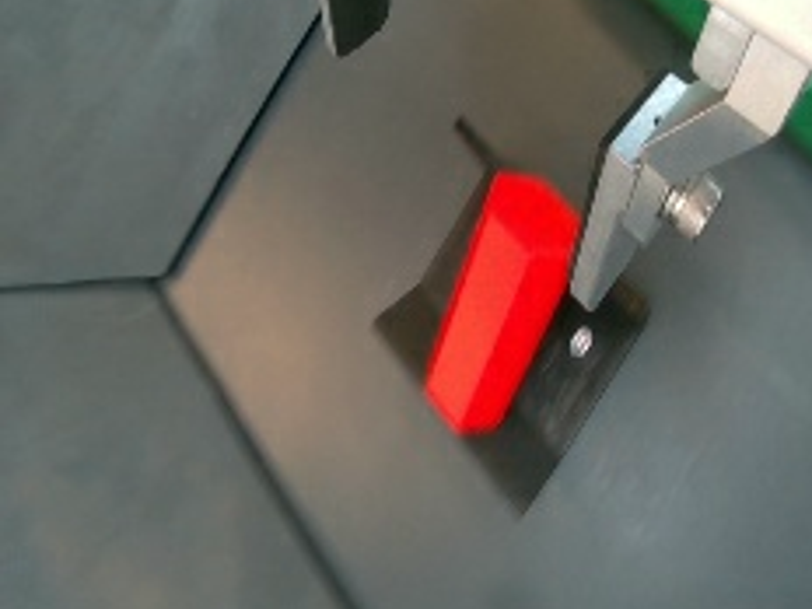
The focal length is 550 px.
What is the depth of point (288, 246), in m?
0.40
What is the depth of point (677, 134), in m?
0.10
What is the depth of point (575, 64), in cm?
34.8
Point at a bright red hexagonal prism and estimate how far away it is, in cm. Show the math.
Pixel: (498, 306)
Endpoints: (455, 290), (551, 323)
Apparent span = √((551 − 455)² + (323 − 290)²) = 102 px
Physical span ≈ 4.9 cm
Depth = focal length × physical span ÷ apparent span = 550 × 4.9 ÷ 102 = 26.4 cm
